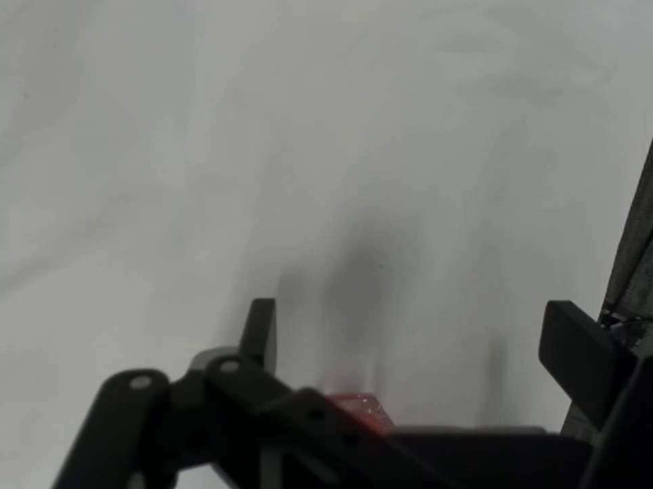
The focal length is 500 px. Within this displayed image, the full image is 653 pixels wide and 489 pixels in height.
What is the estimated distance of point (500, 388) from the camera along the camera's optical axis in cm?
21.6

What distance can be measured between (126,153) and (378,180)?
9.6 cm

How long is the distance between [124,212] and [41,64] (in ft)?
0.20

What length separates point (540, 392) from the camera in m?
0.22

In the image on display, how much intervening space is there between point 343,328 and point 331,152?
7.1 cm

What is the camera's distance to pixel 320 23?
7.49 inches

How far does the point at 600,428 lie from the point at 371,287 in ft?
0.31

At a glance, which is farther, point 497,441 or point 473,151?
point 473,151

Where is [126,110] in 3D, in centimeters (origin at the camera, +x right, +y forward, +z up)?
(-7.4, 18.3, 4.9)

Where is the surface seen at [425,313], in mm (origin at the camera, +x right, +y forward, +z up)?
(41, 207, -29)

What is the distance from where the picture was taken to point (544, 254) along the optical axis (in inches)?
8.39

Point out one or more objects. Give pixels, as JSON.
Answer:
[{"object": "bottle", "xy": [364, 408]}]

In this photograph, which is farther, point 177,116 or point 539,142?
point 539,142

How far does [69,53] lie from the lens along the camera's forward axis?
178mm

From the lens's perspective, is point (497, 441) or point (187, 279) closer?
point (497, 441)

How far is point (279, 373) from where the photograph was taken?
7.85 inches

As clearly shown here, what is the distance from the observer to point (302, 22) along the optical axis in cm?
18.9

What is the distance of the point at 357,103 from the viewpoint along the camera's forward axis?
0.20m
